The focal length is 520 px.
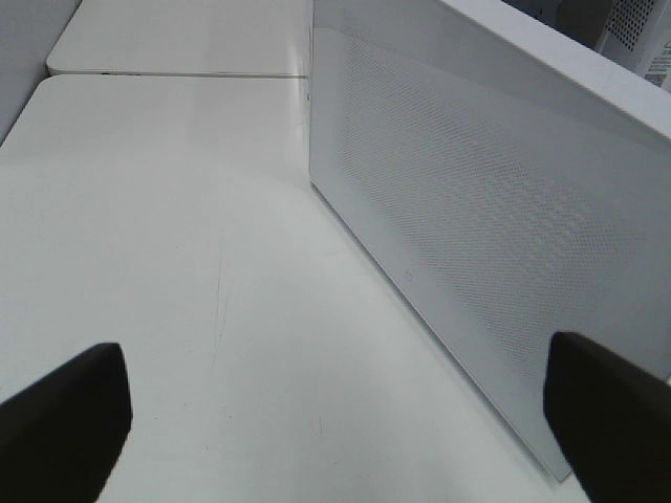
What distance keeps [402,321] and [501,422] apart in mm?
108

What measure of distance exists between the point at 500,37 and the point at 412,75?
3.10 inches

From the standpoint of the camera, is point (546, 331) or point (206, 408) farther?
point (206, 408)

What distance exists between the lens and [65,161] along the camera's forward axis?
22.10 inches

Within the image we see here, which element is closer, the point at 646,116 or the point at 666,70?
the point at 646,116

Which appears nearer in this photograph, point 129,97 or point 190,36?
point 129,97

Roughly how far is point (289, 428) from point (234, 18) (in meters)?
0.639

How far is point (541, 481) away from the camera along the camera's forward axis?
1.181 ft

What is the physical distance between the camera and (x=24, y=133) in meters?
0.591

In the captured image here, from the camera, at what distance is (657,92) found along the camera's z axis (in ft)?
0.762

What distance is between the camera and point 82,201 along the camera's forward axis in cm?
52.3

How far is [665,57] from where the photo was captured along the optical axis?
0.446 metres

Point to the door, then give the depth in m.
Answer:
[472, 241], 0.341 m

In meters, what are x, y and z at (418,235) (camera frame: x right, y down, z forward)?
(0.065, 0.005, 0.396)

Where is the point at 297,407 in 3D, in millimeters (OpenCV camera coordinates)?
(-27, 134, 389)

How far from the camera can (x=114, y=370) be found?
112 millimetres

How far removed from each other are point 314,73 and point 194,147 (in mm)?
200

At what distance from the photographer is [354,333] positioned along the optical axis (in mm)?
432
